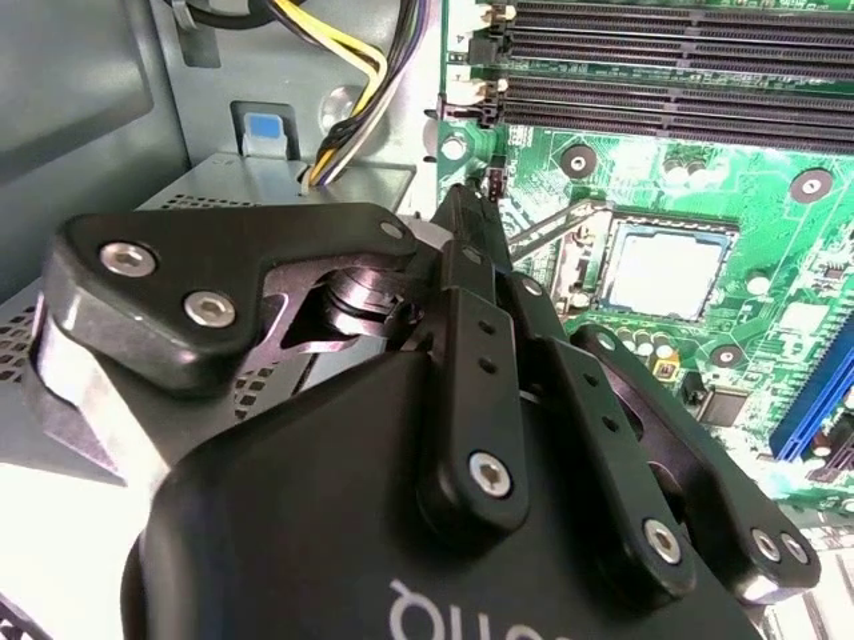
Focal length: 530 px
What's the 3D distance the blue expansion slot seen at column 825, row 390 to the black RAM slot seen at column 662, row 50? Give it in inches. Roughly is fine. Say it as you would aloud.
Six inches.
